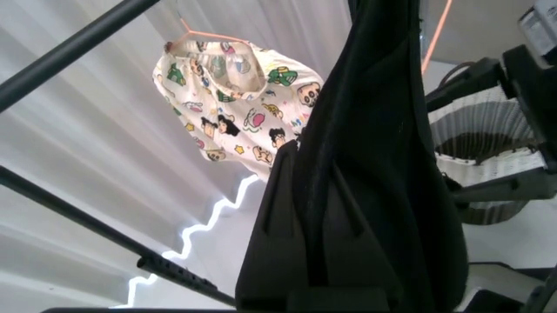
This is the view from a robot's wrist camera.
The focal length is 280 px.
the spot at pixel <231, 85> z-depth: 0.530 m
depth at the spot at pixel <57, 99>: 0.902 m
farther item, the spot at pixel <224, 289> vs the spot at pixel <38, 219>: the spot at pixel <224, 289>
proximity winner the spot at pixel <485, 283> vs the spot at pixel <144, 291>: the spot at pixel <485, 283>
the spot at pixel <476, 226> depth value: 1.060 m
